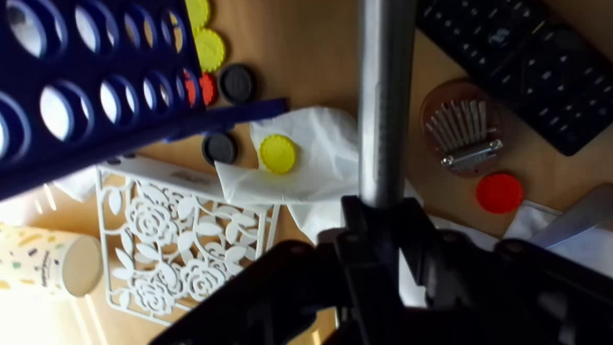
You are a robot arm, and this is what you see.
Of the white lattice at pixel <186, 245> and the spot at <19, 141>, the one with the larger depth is the white lattice at pixel <186, 245>.
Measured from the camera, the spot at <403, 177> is 15.4 centimetres away.
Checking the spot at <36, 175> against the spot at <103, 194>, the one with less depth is the spot at <36, 175>.
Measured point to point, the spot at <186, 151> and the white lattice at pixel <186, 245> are 8.6 centimetres apart.
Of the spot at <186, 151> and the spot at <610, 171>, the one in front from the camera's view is the spot at <610, 171>.
